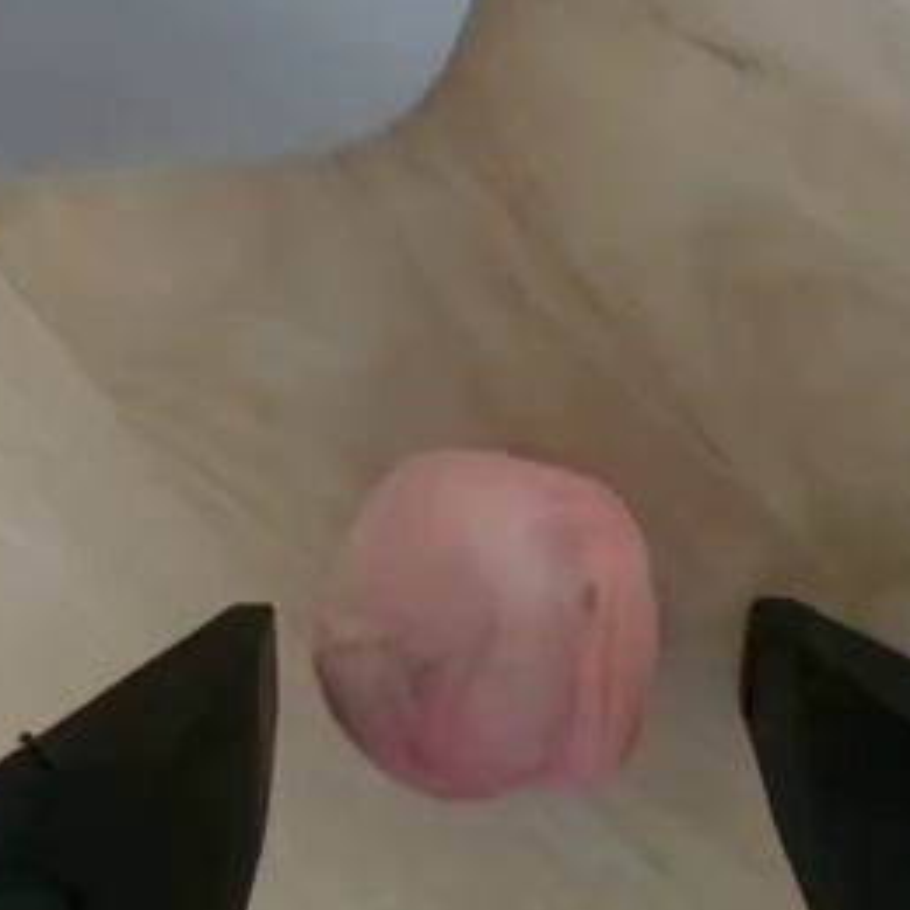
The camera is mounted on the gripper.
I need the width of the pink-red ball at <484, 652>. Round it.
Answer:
Close to 3 cm.
